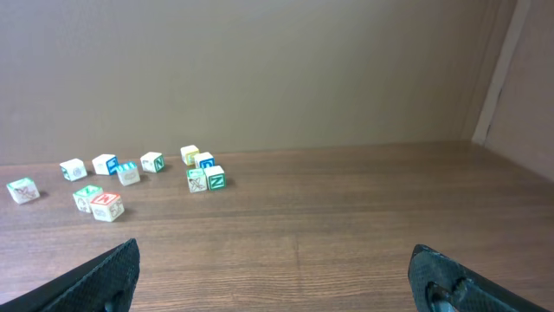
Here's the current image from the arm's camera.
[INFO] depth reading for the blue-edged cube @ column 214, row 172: 485 millimetres
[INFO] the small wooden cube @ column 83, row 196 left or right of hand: Left
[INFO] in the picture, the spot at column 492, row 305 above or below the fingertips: Below
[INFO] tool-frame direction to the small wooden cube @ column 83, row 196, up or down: Down
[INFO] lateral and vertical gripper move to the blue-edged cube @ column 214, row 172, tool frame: Left by 106 millimetres, down by 158 millimetres
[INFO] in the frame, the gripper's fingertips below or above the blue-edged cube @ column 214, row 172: Below
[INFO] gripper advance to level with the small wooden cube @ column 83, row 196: 288 millimetres
